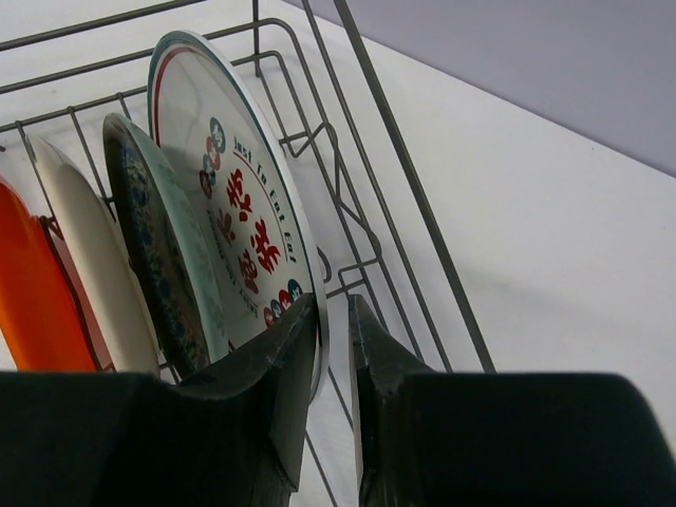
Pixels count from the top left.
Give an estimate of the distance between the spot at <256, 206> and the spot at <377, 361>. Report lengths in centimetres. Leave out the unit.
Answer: 9.6
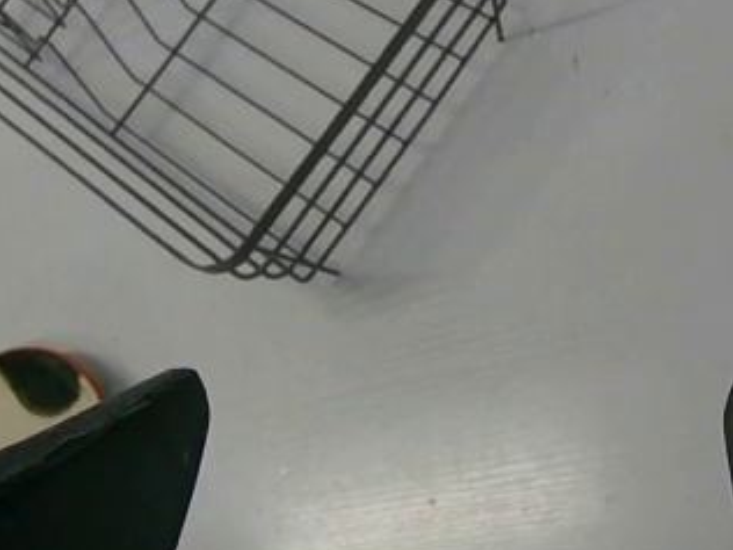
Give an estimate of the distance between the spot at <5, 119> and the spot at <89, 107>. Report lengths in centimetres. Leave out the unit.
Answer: 6.0
